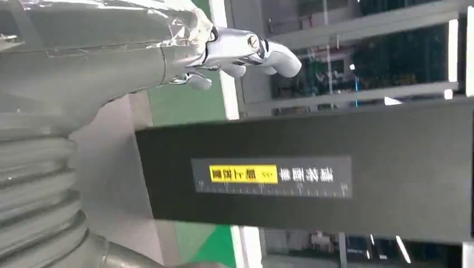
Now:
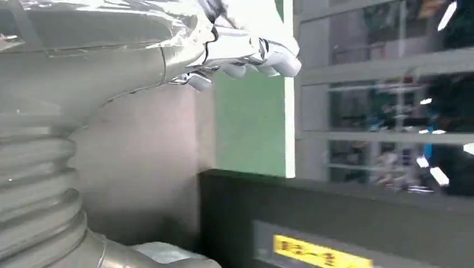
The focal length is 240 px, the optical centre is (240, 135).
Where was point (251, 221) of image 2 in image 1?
[190, 161]
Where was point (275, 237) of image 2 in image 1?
[211, 168]
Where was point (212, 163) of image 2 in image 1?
[149, 122]
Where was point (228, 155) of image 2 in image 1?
[166, 116]
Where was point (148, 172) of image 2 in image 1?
[86, 129]
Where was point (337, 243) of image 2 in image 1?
[255, 159]
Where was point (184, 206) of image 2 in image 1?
[128, 160]
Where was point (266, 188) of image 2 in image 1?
[197, 130]
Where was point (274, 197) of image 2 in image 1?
[204, 135]
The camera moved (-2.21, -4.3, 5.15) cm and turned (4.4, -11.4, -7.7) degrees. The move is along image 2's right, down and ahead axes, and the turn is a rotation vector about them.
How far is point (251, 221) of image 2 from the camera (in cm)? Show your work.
Match in image 1: (190, 161)
Lens distortion: small
Corrected for the turn = (190, 161) rotated by (-4.4, 11.4, 7.7) degrees = (234, 175)
Shift in y = 175 − 221 = -46 px
Pixels from centre = 175 − 135 = 40 px
Depth = (focal length × move down − pixels from centre × move ahead) / shift = (240 × (-4.3) − 40 × 5.15) / (-46) = (-1032 − 206) / (-46) = -1238 / (-46) = 26.9 cm
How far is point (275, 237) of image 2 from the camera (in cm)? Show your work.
Match in image 1: (211, 168)
Lens distortion: small
Corrected for the turn = (211, 168) rotated by (-4.4, 11.4, 7.7) degrees = (253, 186)
Shift in y = 186 − 237 = -51 px
Pixels from centre = 186 − 135 = 51 px
Depth = (focal length × move down − pixels from centre × move ahead) / shift = (240 × (-4.3) − 51 × 5.15) / (-51) = (-1032 − 262.65) / (-51) = -1294.65 / (-51) = 25.4 cm
